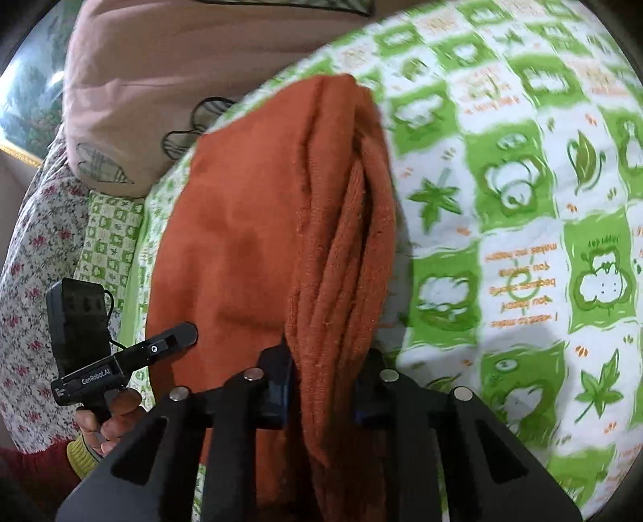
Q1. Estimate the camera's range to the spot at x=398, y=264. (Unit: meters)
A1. approximately 0.117 meters

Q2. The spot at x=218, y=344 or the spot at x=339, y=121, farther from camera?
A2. the spot at x=218, y=344

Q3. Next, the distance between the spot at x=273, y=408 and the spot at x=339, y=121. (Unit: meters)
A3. approximately 0.120 meters

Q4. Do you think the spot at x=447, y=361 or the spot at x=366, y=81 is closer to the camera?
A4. the spot at x=447, y=361

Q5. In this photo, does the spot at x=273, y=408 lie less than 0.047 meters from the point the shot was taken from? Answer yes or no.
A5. no

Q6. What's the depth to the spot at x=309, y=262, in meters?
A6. approximately 0.089 meters

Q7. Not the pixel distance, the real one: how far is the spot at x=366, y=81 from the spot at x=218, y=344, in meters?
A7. approximately 0.212 meters

